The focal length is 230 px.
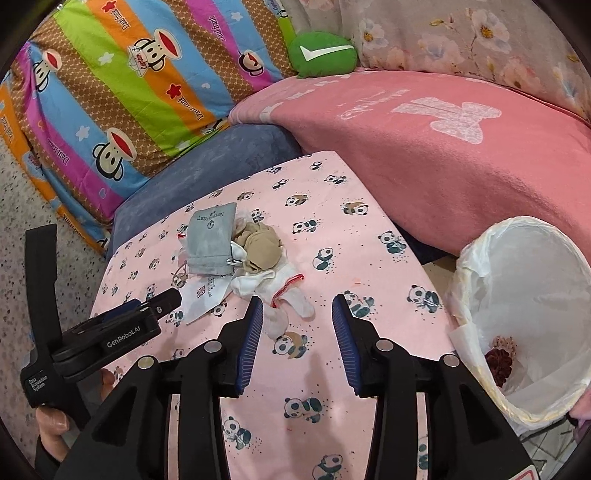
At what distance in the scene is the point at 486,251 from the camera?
0.603 ft

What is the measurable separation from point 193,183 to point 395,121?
0.566 m

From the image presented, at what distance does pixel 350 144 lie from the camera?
47.1 centimetres

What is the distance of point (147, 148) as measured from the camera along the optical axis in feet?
2.427

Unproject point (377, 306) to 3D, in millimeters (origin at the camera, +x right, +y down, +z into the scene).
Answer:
(79, 57, 211)

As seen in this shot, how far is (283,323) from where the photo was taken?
0.226 m

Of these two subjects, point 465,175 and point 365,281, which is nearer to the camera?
point 365,281

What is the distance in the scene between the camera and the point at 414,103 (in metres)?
0.412

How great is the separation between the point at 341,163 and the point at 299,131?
11.32 inches

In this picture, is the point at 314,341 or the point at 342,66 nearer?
the point at 314,341

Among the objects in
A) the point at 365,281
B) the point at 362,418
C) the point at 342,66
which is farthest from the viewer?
the point at 342,66

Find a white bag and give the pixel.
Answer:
[523, 295]

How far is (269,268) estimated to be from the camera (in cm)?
24.9

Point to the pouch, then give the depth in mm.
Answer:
(210, 240), 278 mm

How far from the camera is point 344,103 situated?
0.504 m

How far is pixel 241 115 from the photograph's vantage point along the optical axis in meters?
0.849

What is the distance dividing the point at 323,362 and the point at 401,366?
143 millimetres

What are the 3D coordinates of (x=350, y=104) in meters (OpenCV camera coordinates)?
(0.134, -0.361, 0.483)

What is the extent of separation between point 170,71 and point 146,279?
0.835 meters
